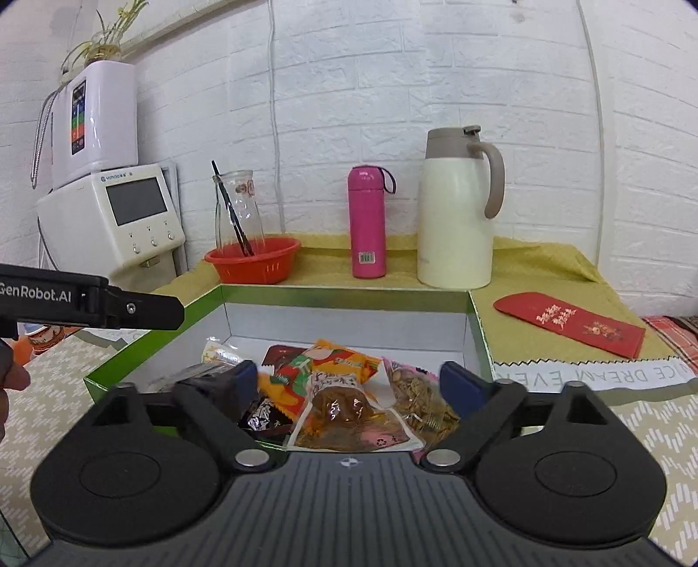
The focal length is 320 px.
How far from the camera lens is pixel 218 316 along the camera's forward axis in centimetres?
35.7

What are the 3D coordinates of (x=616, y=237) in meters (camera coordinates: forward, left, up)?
(0.490, -0.535, 0.094)

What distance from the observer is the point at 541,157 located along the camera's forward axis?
498 millimetres

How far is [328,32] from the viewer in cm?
51.4

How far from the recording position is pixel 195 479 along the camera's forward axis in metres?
0.046

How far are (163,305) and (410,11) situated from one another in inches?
26.00

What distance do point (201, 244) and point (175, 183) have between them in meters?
0.173

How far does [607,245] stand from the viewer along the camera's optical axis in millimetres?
498

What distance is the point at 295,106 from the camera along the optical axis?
0.586 meters

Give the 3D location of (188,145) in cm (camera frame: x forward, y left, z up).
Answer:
(67.3, 39.4, 33.8)

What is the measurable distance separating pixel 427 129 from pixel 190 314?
1.634 feet

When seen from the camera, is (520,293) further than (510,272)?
No

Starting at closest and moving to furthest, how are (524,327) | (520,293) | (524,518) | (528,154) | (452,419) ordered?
(524,518)
(452,419)
(524,327)
(520,293)
(528,154)

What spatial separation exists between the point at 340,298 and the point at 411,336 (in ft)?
0.264

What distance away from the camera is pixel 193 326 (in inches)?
12.25

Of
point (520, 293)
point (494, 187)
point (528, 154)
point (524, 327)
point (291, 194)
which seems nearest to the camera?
point (524, 327)

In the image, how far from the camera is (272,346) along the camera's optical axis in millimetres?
328

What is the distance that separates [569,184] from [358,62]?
1.530 ft

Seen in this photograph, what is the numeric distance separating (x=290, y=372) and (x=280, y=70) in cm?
61.8

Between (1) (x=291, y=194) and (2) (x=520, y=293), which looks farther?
(1) (x=291, y=194)

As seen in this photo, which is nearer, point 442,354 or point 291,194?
point 442,354

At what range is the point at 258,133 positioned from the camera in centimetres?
62.4

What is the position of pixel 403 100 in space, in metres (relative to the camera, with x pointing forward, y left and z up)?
(0.534, -0.098, 0.341)
